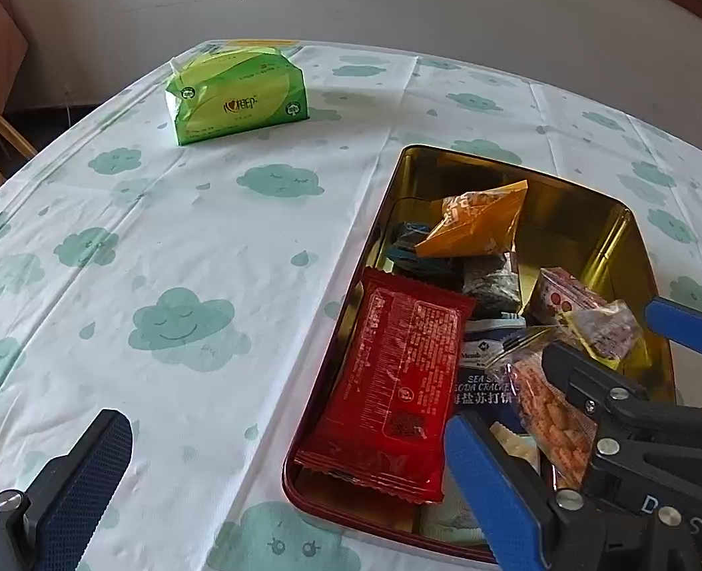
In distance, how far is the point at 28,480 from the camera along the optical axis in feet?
0.510

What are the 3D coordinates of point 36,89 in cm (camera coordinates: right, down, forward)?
(-164.8, -111.1, 155.7)

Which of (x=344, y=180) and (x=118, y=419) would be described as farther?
(x=344, y=180)

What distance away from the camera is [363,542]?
159 mm

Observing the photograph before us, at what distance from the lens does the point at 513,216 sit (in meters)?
0.221

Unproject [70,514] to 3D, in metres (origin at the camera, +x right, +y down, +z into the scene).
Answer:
(-0.057, 0.048, 0.061)

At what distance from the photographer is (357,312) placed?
194mm

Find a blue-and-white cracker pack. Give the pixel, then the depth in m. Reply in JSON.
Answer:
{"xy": [485, 380], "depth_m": 0.188}

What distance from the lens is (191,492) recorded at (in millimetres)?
168

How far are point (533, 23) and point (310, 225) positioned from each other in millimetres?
1099

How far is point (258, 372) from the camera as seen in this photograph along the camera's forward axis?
213mm

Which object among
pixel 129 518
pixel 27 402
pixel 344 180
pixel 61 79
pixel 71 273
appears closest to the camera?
pixel 129 518

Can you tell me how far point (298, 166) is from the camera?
336mm

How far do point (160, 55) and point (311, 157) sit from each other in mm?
1437

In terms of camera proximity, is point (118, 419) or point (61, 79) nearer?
point (118, 419)

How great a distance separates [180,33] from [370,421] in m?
1.591

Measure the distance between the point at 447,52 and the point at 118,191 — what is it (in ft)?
3.582

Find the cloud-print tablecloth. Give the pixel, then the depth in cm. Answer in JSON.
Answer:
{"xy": [171, 261], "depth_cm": 26.4}

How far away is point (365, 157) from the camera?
0.347 m
